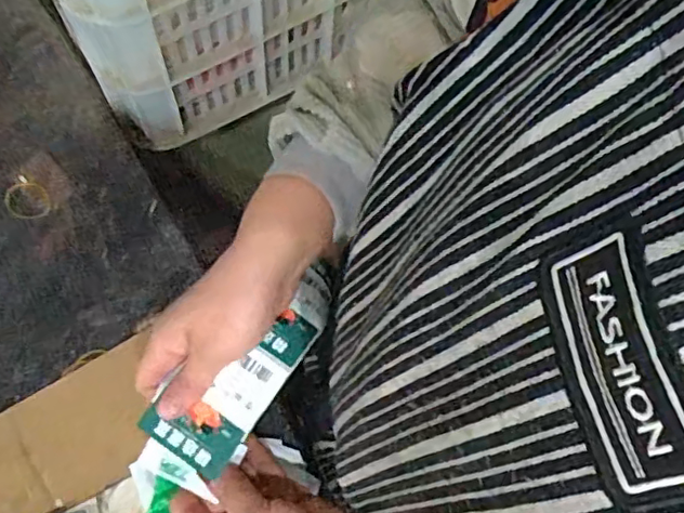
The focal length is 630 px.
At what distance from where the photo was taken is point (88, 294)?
531 mm

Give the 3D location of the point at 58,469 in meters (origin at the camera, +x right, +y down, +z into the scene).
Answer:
(-0.206, 0.155, 0.461)

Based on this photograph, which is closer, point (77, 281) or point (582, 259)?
point (582, 259)

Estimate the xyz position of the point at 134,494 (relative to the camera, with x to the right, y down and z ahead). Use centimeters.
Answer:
(-15.5, 17.7, 47.1)

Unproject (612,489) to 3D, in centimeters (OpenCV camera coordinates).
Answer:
(7.5, 6.4, 17.4)

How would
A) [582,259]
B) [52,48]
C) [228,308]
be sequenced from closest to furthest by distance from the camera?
[582,259], [228,308], [52,48]

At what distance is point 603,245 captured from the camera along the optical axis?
18.4cm

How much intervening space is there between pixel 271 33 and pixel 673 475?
1.827 feet

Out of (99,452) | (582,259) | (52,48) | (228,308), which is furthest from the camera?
(52,48)

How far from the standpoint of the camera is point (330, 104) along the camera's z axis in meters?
0.371

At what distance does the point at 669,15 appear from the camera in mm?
177

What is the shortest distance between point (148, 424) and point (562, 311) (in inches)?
11.25

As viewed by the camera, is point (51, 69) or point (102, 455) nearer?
point (102, 455)

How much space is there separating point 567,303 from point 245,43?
1.645ft

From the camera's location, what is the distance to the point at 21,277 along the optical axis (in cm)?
53.1

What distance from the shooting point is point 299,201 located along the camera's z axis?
1.242 feet

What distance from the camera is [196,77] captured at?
0.608m

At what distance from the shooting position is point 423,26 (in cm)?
38.3

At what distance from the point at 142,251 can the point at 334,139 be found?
0.260 m

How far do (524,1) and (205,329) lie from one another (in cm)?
24.1

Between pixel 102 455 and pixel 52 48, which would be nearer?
pixel 102 455

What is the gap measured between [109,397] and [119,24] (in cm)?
29.6

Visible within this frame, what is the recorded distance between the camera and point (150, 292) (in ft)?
1.754
